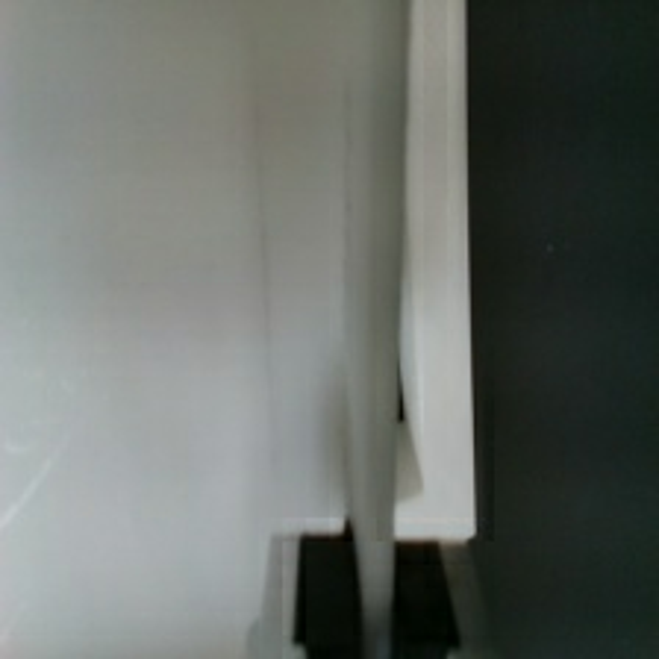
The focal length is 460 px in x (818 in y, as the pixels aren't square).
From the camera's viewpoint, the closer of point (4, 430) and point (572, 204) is point (4, 430).
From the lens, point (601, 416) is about 219 mm away.
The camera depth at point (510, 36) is 172 mm.
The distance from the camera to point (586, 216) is 194 mm.
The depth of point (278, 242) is 141 mm.
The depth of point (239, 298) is 142 mm.
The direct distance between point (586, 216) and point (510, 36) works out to 57 mm.
